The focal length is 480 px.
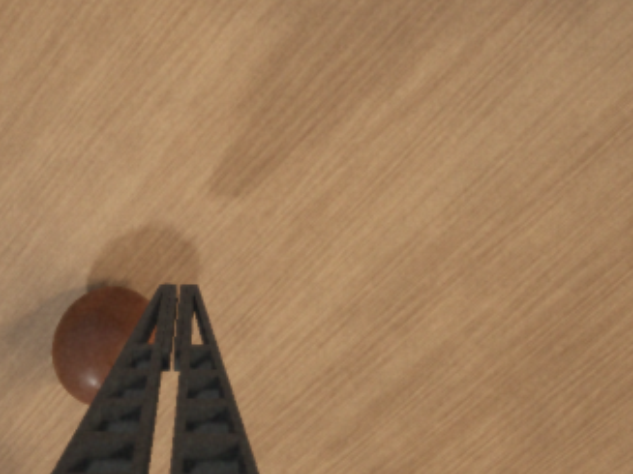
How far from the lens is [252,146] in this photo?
0.546 feet

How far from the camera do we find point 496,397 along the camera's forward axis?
237 millimetres

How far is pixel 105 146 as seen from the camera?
15.4 cm

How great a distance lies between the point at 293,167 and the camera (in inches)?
6.82

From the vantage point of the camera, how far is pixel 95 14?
0.442 ft

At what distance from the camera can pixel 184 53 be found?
0.482ft

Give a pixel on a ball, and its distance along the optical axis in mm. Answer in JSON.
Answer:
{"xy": [93, 337], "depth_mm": 147}

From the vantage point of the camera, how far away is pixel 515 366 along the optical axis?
9.12 inches

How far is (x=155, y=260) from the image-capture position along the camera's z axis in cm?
17.7
